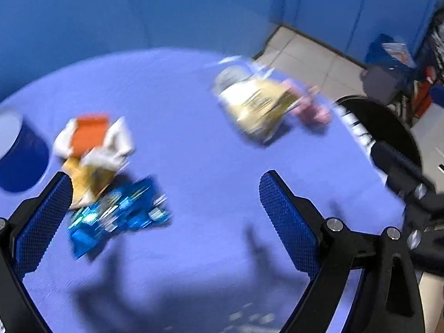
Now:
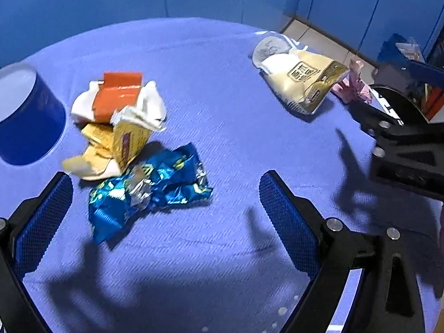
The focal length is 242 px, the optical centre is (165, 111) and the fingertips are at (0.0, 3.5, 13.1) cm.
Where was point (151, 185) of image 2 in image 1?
[117, 211]
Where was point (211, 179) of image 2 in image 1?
[170, 204]
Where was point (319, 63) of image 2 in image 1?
[276, 90]
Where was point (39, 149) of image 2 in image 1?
[29, 180]
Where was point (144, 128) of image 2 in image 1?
[111, 164]
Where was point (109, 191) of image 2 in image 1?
[84, 216]
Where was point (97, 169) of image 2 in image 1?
[78, 196]
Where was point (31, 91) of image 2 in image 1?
[17, 134]
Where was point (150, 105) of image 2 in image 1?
[119, 140]
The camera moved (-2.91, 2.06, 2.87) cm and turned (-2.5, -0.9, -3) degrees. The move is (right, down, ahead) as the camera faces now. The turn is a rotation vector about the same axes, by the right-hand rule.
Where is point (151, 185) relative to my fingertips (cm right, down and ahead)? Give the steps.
Match in image 1: (117, 211)
Lens distortion: too large to triangulate
Depth by eye ≈ 13.8 cm
Right of the camera = (x − centre x) × depth ÷ focal length = (151 − 165) × 13.8 ÷ 242 = -0.8 cm
Down from the camera = (y − centre y) × depth ÷ focal length = (185 − 111) × 13.8 ÷ 242 = 4.2 cm
Offset = (right, down, depth) − fingertips = (-0.8, 4.2, 13.8) − (0.0, 3.5, 13.1) = (-0.8, 0.7, 0.7) cm
Between the fingers? maybe
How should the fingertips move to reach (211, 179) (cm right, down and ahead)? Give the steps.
Match in image 1: (170, 204)
Lens distortion: small
Corrected for the turn = (170, 204) rotated by (2.5, 0.9, 3) degrees = (169, 192)
Parallax in x = 169 − 211 = -42 px
Pixels from centre = 169 − 165 = 4 px
Depth = (focal length × move right − pixels from centre × move ahead) ÷ parallax = (242 × (-2.91) − 4 × 2.87) ÷ (-42) = (-704.22 − 11.48) ÷ (-42) = -715.7 ÷ (-42) = 17.0 cm
Right of the camera ≈ 3.4 cm
Down from the camera ≈ 4.9 cm
Offset = (right, down, depth) − fingertips = (3.4, 4.9, 17.0) − (0.0, 3.5, 13.1) = (3.4, 1.4, 3.9) cm
Between the fingers? no
